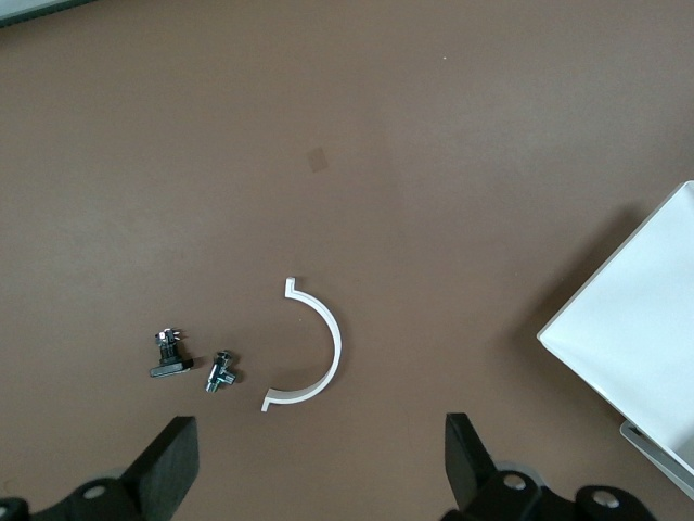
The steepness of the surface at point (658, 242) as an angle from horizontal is 7°.
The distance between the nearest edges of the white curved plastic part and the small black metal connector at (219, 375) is 4.8 cm.
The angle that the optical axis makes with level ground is 84°.
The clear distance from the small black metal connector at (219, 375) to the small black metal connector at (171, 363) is 2.8 cm.
